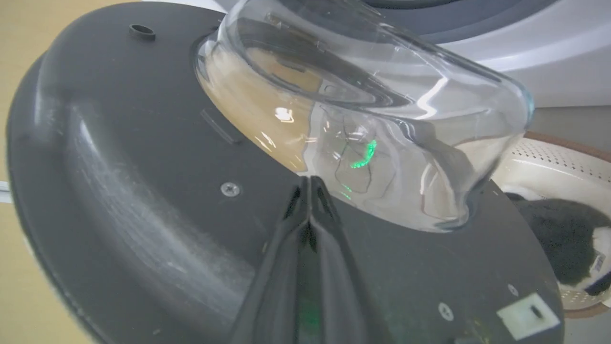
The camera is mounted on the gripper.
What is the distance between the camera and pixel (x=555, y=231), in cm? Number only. 32.8
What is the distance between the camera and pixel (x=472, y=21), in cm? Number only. 27.3
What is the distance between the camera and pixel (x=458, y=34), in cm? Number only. 30.1
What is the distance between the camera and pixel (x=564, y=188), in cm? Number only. 40.3
